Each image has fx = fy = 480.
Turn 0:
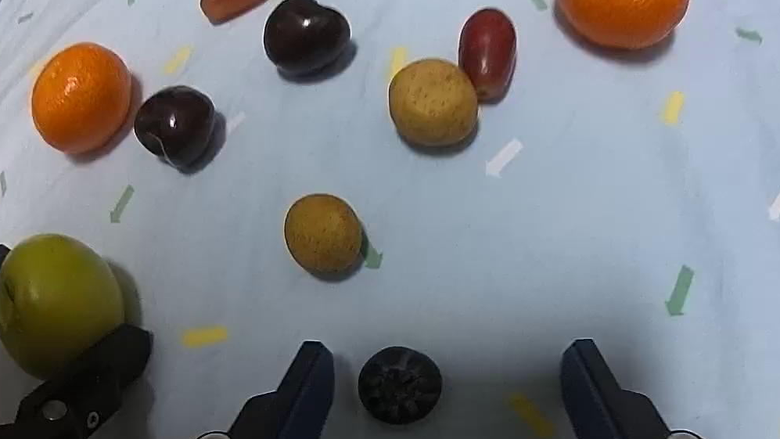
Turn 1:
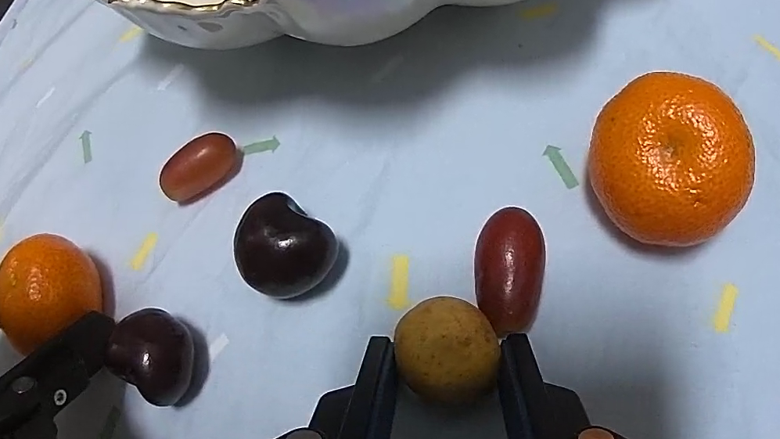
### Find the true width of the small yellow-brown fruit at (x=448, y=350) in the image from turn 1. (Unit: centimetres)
2.5

